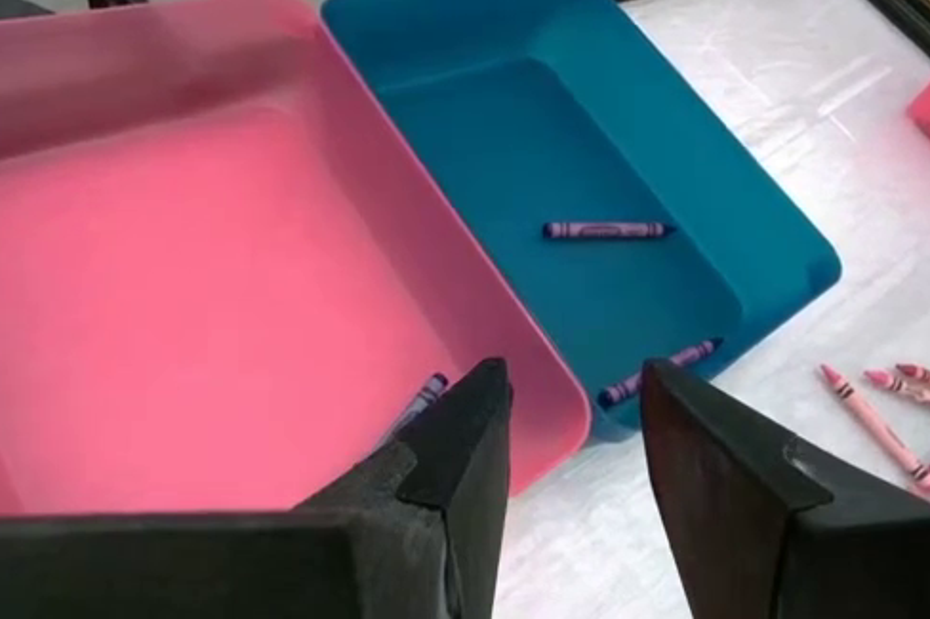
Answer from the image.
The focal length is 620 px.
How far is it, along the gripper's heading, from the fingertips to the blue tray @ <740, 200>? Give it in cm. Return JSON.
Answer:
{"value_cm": 27.3}
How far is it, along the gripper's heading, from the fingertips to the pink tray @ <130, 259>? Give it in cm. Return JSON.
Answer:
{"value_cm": 15.5}
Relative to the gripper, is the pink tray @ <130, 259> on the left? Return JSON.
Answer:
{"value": true}
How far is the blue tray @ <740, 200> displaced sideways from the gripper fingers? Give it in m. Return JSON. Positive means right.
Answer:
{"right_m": 0.124}
